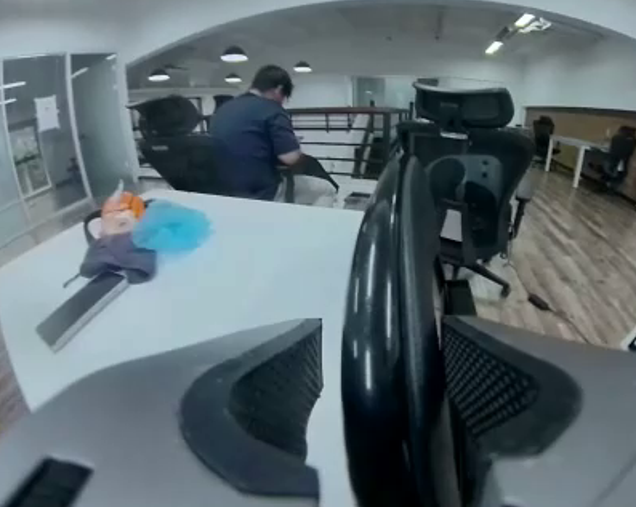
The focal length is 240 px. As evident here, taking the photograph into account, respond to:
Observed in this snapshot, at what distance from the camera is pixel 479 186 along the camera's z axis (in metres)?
0.769

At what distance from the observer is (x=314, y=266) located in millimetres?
411

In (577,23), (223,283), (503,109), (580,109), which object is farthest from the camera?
(580,109)

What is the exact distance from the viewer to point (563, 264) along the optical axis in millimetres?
1258

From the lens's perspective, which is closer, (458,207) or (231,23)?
(458,207)

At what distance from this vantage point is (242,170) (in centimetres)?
115.1

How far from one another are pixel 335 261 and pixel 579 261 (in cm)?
211.7

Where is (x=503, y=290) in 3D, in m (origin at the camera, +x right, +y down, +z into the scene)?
(1.069, 0.272, 1.181)

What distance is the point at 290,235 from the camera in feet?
1.654

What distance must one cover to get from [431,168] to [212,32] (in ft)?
13.331

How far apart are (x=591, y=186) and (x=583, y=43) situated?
2.793 meters

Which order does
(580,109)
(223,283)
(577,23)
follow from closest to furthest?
(223,283) → (577,23) → (580,109)

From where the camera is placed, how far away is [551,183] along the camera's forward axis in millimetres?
2655

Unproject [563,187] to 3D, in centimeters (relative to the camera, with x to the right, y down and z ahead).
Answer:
(377.2, -84.9, 245.3)

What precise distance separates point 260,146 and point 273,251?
2.807 ft

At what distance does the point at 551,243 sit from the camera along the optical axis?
4.838 ft

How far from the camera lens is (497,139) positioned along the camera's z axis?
572mm

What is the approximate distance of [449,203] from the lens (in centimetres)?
89.5

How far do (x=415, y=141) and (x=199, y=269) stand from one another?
0.818 m

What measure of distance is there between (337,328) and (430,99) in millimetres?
727

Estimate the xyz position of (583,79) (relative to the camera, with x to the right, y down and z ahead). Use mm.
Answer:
(4666, -2960, 1891)

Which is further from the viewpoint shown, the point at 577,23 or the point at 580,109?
the point at 580,109
